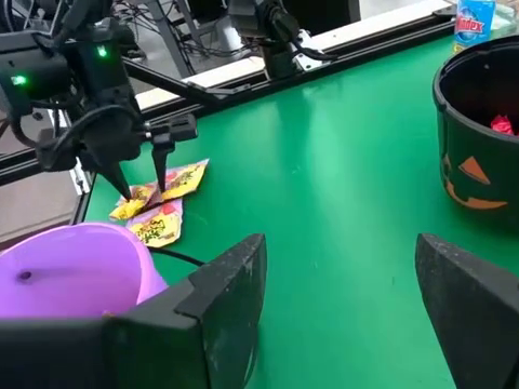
<question>Depth to the packet at <154, 226>, please. Measure in centimeters.</question>
<answer>About 45.0 cm</answer>
<question>Work out how far left or right the packet at <154, 226> is from the claw. Measure in centimeters.</question>
<answer>Left 20.9 cm</answer>
